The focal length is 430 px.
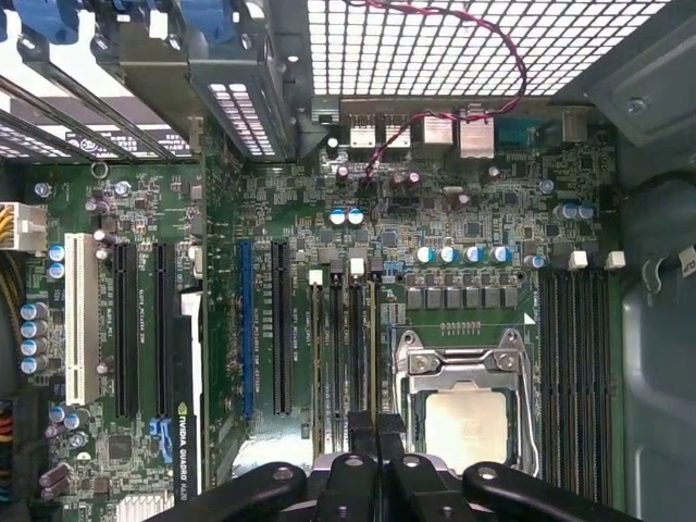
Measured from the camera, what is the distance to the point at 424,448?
0.226 m

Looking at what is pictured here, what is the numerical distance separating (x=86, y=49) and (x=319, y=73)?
0.083 m

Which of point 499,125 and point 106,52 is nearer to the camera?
point 106,52

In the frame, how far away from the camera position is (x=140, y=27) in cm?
12.1

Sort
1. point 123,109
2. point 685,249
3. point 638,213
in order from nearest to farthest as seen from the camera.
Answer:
point 123,109 → point 685,249 → point 638,213

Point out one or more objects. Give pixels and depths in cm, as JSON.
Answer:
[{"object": "processor socket", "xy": [467, 418], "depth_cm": 22.5}]

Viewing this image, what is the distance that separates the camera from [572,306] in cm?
23.4

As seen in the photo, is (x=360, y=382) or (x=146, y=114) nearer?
(x=146, y=114)

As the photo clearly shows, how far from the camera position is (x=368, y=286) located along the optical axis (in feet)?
0.748

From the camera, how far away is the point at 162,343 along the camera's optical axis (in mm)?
225

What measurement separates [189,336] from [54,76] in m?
0.095

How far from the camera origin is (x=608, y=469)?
0.762 feet

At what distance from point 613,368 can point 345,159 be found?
0.614ft

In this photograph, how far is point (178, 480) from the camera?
0.520 ft

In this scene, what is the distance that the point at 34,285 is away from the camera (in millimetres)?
225

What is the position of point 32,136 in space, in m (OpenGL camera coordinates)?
(-0.136, 0.057, -0.184)

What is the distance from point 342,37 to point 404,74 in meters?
0.039

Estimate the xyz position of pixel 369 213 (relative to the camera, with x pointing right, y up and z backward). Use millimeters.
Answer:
(12, 29, -233)
